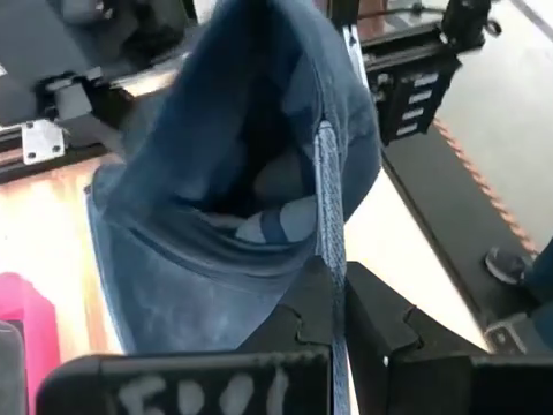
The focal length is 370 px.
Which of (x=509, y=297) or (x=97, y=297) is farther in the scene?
(x=509, y=297)

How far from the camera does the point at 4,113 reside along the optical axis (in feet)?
0.73

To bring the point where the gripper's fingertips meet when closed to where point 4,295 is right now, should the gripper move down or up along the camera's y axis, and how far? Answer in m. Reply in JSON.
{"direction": "down", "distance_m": 0.069}

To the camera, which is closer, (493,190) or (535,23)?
(493,190)

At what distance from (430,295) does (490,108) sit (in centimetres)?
154.4

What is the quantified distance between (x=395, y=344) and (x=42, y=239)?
20.33 inches

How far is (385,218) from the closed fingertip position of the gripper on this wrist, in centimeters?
38.6

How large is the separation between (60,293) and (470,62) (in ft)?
6.46

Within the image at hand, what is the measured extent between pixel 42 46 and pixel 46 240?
1.211 feet

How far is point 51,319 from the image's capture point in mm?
415

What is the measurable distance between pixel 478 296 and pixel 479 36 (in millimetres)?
441

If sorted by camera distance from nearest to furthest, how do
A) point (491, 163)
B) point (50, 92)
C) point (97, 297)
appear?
point (50, 92) → point (97, 297) → point (491, 163)

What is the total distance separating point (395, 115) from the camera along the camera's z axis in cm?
67.8

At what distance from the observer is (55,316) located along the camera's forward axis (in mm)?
430

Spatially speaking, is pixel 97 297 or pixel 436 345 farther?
pixel 97 297

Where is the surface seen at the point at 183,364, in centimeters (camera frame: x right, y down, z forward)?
(-0.9, 1.5, 3.6)

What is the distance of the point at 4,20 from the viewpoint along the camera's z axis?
0.519ft

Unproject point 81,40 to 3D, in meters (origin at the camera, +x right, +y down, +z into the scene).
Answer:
(-0.086, -0.074, 0.172)

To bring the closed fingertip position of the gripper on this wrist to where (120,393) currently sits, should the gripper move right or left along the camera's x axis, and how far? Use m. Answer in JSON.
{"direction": "left", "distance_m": 0.034}

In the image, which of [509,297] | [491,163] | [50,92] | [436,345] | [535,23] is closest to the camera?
[436,345]

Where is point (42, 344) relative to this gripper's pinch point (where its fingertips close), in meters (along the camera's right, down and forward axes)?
(-0.247, 0.113, 0.271)

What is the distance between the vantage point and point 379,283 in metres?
0.09

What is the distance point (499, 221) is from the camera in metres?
1.34

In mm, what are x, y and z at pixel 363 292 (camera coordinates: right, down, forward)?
(19, 19, 81)

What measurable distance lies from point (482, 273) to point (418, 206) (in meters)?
0.96

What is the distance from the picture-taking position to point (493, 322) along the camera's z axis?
38.3cm

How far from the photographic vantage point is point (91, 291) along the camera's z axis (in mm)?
442
